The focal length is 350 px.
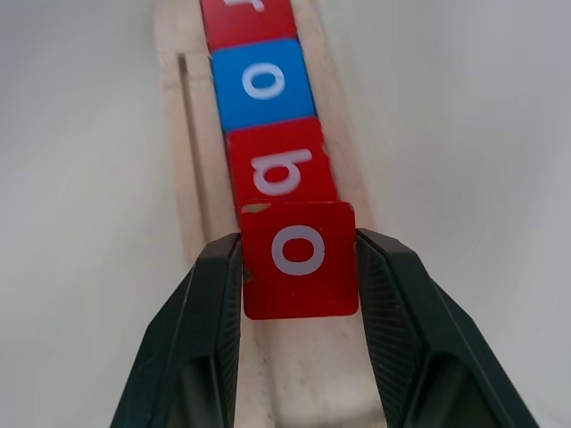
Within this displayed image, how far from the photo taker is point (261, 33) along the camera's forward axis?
0.119 meters

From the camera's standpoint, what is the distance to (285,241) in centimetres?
9.3

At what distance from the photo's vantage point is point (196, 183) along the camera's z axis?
0.115 m

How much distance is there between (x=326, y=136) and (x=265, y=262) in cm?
5.2

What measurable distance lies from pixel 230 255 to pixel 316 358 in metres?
0.046

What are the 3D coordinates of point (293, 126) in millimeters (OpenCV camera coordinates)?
(4, -27, 111)

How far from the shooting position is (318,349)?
10.4 cm

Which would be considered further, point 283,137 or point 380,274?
point 283,137

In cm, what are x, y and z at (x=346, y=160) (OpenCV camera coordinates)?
(2.2, -1.8, 12.0)

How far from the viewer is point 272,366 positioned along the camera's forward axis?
103 millimetres

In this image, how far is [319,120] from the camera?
121 millimetres

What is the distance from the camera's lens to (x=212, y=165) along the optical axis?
4.55 inches

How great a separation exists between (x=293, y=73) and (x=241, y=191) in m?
0.043

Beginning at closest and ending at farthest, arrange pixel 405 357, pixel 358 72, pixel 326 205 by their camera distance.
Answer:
1. pixel 405 357
2. pixel 326 205
3. pixel 358 72

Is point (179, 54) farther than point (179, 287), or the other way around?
point (179, 54)

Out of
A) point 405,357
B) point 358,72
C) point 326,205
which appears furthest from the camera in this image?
point 358,72

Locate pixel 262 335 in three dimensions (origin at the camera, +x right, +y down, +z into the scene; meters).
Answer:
(-0.005, 0.036, 0.105)

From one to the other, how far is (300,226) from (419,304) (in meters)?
0.038

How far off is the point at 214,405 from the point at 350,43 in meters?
0.139

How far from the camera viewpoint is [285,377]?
0.102 metres

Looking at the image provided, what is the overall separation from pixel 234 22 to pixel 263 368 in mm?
113

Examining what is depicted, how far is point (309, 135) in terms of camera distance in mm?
110

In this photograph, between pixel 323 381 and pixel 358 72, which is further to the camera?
pixel 358 72
